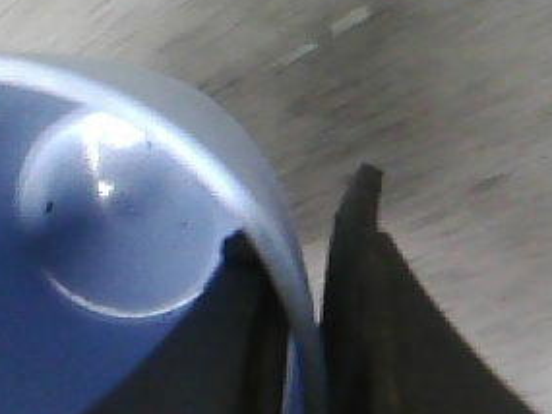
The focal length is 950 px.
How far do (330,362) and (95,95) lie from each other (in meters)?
0.040

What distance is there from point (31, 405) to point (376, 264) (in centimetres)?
8.7

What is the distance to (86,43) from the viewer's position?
0.267 metres

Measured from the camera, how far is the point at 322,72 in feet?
0.820

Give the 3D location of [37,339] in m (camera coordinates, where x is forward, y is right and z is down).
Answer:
(0.184, -0.044, 0.024)

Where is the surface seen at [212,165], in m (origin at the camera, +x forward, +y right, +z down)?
(0.105, -0.007, -0.005)

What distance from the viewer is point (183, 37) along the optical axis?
25.9cm

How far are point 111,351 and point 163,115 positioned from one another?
0.298 feet

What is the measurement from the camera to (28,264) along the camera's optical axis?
19.4 cm

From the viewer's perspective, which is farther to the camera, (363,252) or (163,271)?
(163,271)

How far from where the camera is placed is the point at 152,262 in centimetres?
20.1

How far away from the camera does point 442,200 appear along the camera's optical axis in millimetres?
243

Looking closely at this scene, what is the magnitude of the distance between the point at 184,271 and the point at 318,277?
0.059m

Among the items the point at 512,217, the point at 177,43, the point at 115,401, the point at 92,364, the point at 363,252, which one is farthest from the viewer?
the point at 177,43

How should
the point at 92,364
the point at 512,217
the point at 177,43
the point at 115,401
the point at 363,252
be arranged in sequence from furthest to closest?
the point at 177,43 → the point at 512,217 → the point at 92,364 → the point at 363,252 → the point at 115,401

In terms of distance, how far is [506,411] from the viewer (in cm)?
8.3

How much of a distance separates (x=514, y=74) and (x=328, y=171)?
54 millimetres

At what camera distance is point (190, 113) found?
5.16 inches

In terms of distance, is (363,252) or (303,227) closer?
(363,252)

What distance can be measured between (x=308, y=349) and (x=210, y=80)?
0.162m

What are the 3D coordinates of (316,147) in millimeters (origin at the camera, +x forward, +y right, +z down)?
(251, 11, -16)

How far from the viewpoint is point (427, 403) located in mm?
81

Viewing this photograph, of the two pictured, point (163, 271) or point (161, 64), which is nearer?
point (163, 271)
